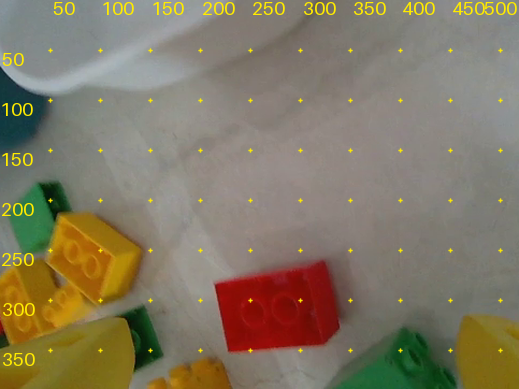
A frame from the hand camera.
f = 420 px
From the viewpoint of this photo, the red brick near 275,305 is 178mm away.
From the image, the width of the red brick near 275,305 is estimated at 32mm.
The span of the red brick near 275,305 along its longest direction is 52mm.
